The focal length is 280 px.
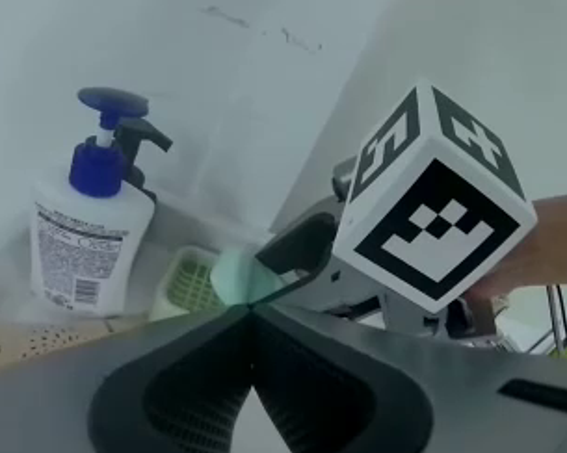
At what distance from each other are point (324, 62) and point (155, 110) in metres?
0.18

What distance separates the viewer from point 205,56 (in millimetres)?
225

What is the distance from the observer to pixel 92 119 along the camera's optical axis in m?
0.25

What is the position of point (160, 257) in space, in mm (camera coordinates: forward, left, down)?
(279, 126, 35)

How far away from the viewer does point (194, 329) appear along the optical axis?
0.09 m

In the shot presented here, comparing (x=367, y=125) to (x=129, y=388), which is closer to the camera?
(x=129, y=388)

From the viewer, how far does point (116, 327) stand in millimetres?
187

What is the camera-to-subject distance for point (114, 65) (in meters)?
0.22

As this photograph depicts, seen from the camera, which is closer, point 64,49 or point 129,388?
point 129,388

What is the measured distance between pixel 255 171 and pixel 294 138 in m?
0.05

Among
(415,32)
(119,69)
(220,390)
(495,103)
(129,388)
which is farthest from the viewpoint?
(495,103)

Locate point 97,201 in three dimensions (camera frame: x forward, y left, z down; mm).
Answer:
(137, 103, -11)

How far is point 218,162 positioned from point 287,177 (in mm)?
75

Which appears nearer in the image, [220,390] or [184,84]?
[220,390]

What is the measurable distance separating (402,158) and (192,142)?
0.23 metres

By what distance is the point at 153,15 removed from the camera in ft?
0.65

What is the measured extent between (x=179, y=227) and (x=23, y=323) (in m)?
0.17

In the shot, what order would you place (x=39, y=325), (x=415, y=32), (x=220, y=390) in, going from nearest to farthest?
(x=220, y=390)
(x=39, y=325)
(x=415, y=32)

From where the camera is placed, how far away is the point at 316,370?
3.20 inches

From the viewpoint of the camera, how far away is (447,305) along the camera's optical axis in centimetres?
13.8

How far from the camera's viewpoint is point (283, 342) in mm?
94

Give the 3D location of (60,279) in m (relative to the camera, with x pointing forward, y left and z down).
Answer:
(0.158, 0.147, 0.042)

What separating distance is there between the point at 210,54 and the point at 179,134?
88mm
